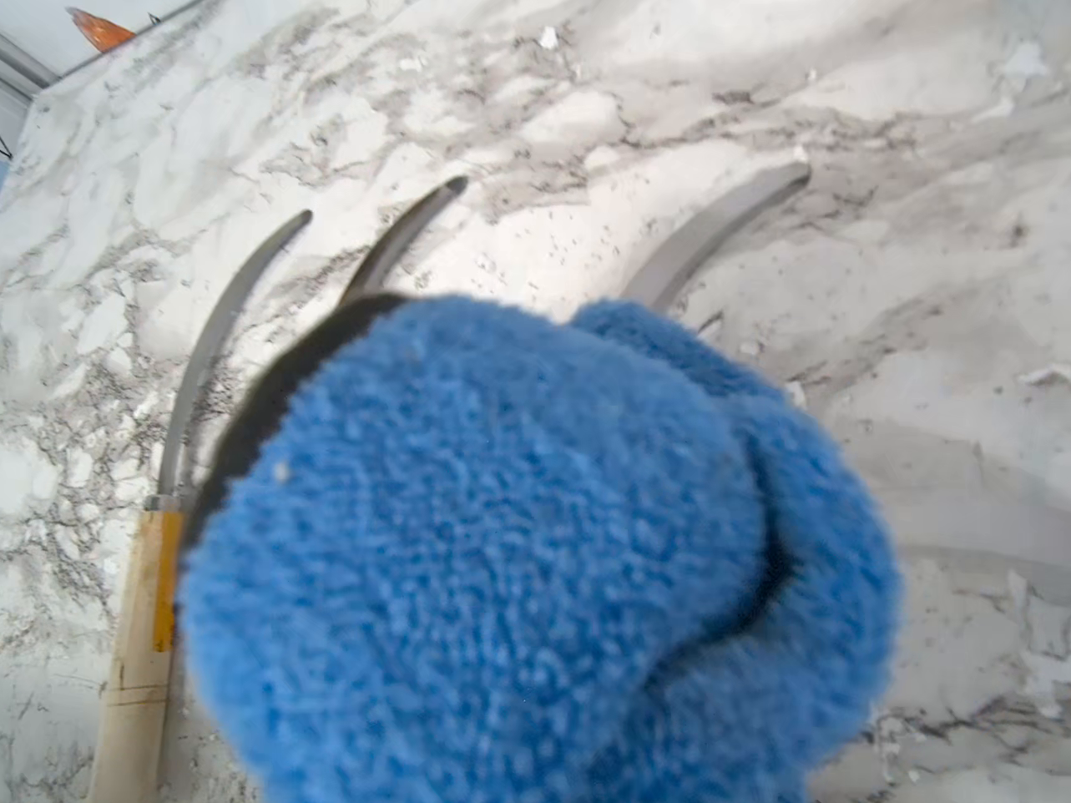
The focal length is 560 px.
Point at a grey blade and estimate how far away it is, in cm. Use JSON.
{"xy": [234, 296], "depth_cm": 31.4}
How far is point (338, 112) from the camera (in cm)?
31.4
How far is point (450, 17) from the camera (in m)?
0.290
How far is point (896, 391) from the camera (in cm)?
16.0
